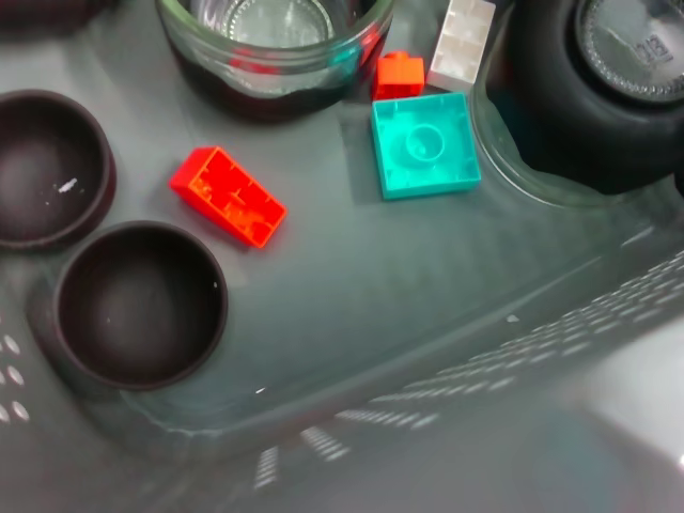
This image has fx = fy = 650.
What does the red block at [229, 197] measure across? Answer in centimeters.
The red block at [229, 197]: about 1.9 cm.

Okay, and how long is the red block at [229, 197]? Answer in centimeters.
Looks like 3.5 cm.

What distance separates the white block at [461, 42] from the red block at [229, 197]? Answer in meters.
Close to 0.095 m.

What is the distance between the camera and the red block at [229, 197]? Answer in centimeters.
I'd estimate 20.5 cm.

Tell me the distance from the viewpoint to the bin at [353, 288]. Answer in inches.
The bin at [353, 288] sits about 8.4 in away.

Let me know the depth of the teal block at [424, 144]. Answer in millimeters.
About 217 mm.

